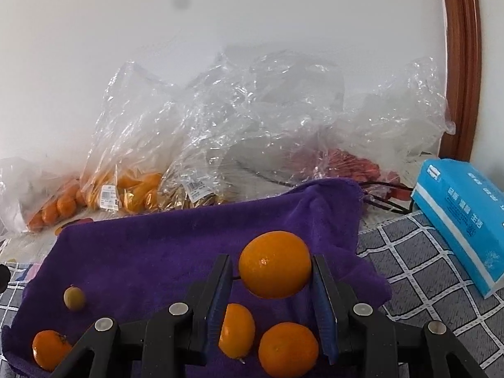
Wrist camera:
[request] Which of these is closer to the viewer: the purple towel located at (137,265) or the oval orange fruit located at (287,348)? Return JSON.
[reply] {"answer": "oval orange fruit"}
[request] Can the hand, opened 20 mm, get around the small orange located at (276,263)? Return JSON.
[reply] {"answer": false}
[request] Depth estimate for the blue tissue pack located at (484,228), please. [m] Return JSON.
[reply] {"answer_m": 0.163}
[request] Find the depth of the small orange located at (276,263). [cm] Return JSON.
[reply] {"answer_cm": 9.8}
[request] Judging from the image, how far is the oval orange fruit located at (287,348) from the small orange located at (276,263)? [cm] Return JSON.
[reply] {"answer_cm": 7.9}
